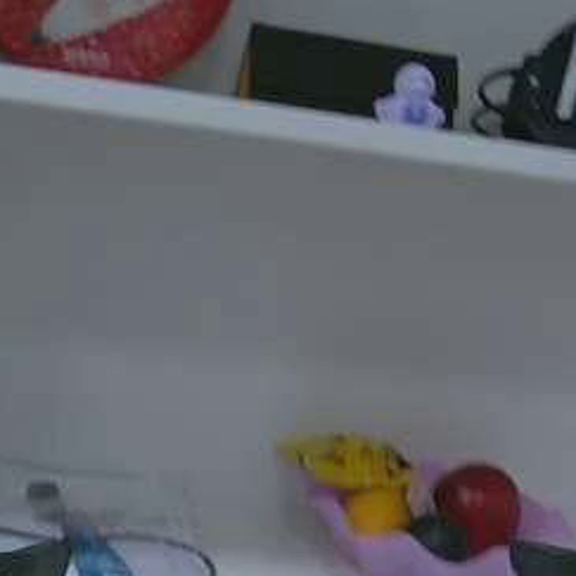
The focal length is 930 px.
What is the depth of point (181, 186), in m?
0.790
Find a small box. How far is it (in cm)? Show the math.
Pixel: (330, 74)
Edge pixels: (244, 60), (457, 93)
Span in pixels = √((457 - 244)² + (93 - 60)²) = 216 px
Actual span ≈ 16.8 cm
Distance = focal length × actual span / span in pixels = 930 × 16.8 / 216 = 72.3 cm
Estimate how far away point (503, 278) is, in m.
0.852
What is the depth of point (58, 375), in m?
0.810
